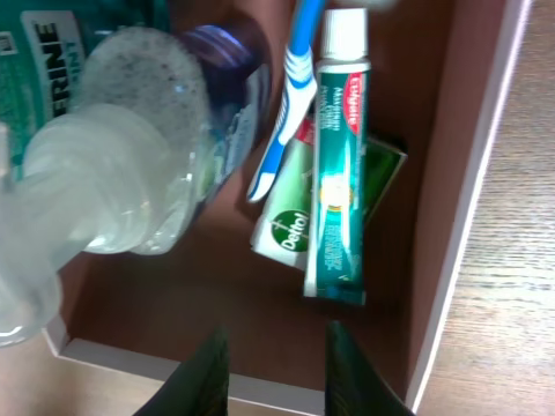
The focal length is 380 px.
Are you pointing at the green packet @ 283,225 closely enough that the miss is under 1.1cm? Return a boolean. False
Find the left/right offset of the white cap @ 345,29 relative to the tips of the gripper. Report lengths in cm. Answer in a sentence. The arm's lateral step to align the jaws with the white cap @ 345,29 is 3.1cm to the right.
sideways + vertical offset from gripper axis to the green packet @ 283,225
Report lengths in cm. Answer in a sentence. The alignment correction needed for the green packet @ 283,225 in gripper coordinates is 0.9cm to the right and 2.5cm down.
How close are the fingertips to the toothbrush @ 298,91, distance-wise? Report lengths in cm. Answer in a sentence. Measured at the fingertips, my distance to the toothbrush @ 298,91 is 11.2cm.
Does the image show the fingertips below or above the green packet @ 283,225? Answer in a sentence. The fingertips appear below the green packet @ 283,225 in the image.
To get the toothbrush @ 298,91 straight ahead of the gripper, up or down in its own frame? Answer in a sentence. To aim directly at the toothbrush @ 298,91, the end effector must shift, in its own frame, up.
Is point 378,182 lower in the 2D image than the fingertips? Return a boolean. False.
